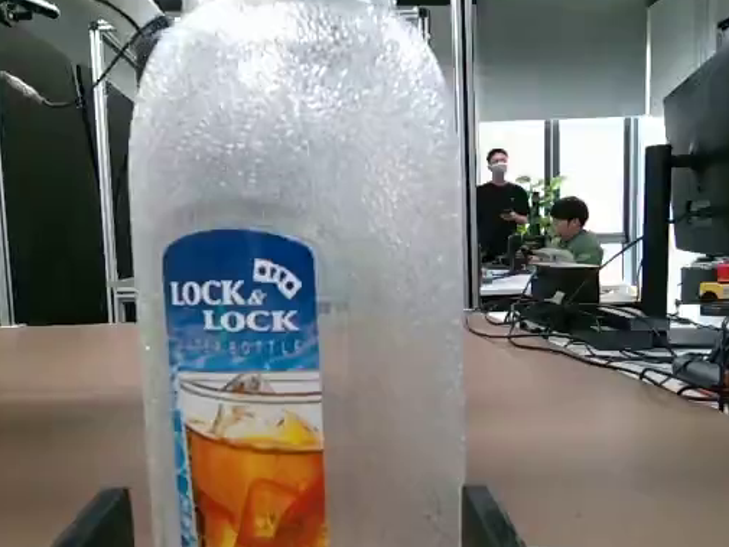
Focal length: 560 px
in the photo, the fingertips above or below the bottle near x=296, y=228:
below
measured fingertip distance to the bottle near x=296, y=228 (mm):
79
